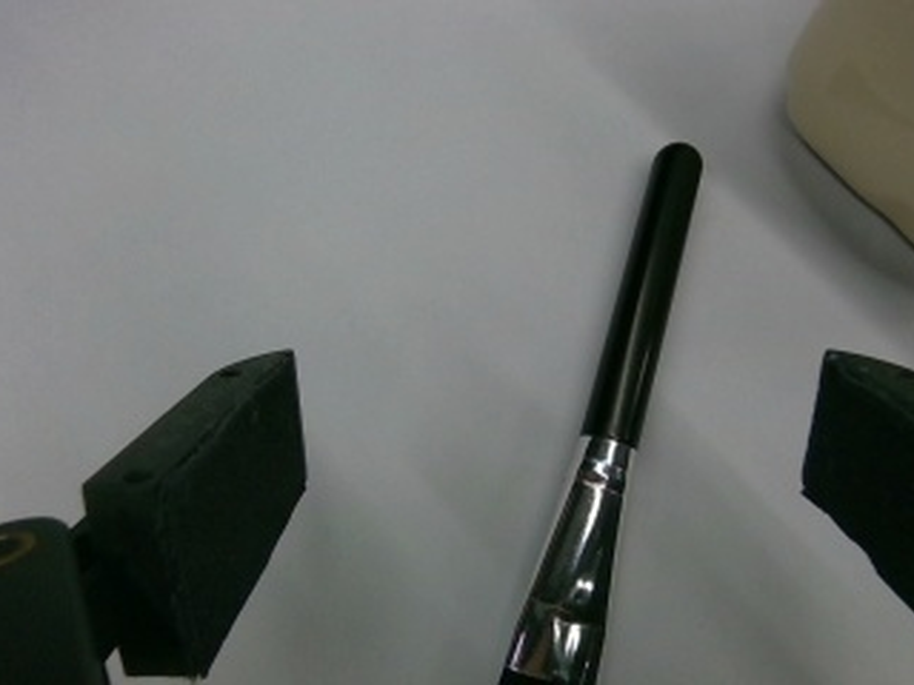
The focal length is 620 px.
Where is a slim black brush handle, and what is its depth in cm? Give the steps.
Position in the image: (615, 415)
Edges: (620, 286), (670, 298)
Size in the image = sqrt((670 - 620)**2 + (298 - 286)**2) = 51 px
Actual size ~ 1.1 cm
Depth = focal length * actual size / size in the image = 620 * 1.1 / 51 = 13.4 cm
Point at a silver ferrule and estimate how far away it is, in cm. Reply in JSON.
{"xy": [561, 626], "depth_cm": 11.3}
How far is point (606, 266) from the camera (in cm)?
14.4
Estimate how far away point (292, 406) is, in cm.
9.1
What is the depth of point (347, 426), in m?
0.131
